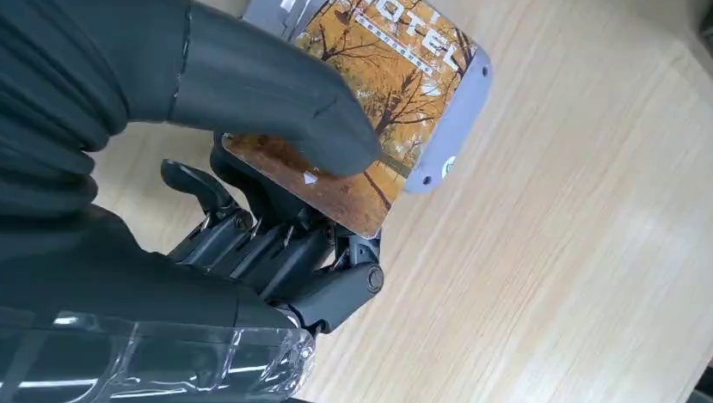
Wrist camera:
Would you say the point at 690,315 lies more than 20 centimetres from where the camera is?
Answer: Yes
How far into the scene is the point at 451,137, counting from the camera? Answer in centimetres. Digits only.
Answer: 20.4
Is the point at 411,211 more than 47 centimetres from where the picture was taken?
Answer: No
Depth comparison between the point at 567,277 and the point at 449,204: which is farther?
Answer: point at 567,277
